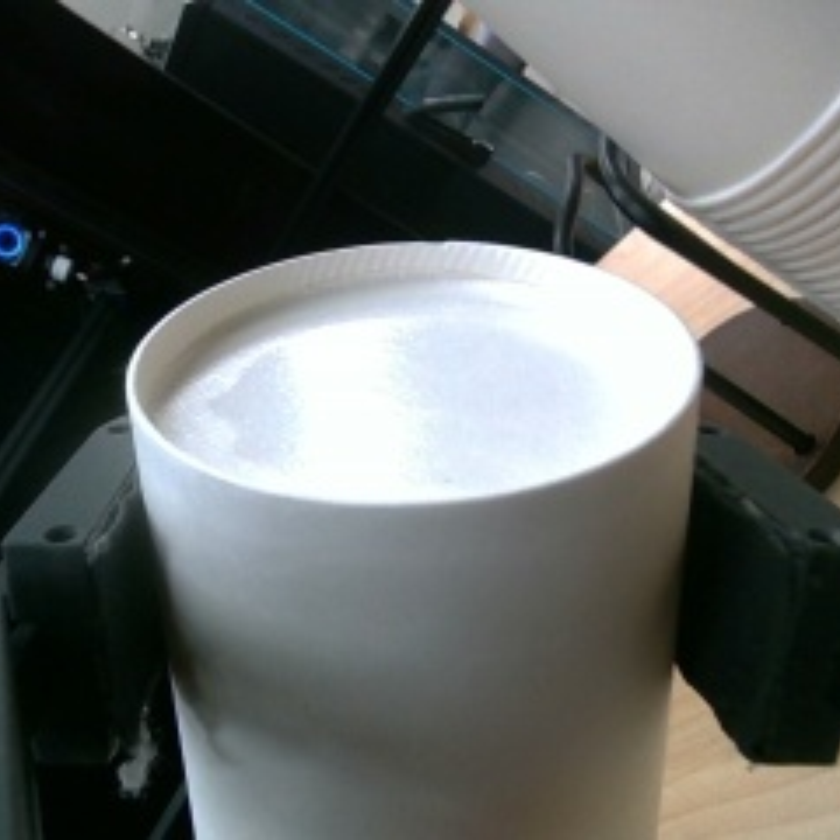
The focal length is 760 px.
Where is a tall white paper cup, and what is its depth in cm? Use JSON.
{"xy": [414, 414], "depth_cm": 7.4}
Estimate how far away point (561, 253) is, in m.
0.238
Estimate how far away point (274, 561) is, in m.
0.065
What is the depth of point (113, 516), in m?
0.076
